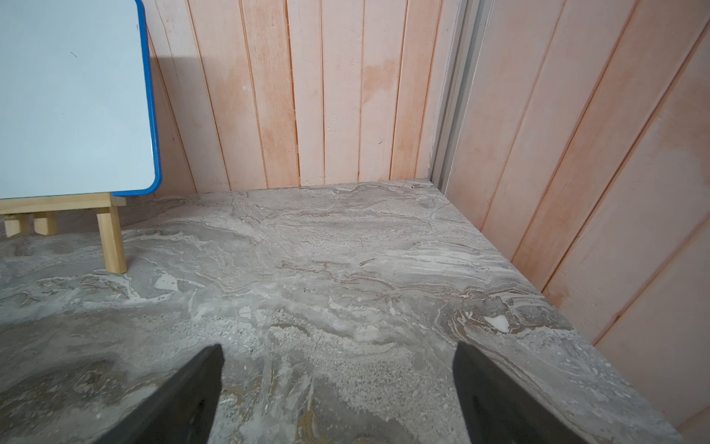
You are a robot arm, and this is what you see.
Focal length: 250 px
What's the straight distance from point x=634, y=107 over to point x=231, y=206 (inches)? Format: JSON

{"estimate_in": 20.3}

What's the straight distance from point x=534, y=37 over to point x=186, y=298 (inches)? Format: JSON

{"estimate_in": 20.4}

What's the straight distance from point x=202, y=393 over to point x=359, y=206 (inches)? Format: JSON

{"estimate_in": 14.7}

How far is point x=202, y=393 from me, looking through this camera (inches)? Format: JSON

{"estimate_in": 3.0}

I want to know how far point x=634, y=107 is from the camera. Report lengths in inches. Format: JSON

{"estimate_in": 9.0}

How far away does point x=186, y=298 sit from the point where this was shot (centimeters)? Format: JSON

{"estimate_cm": 27.3}

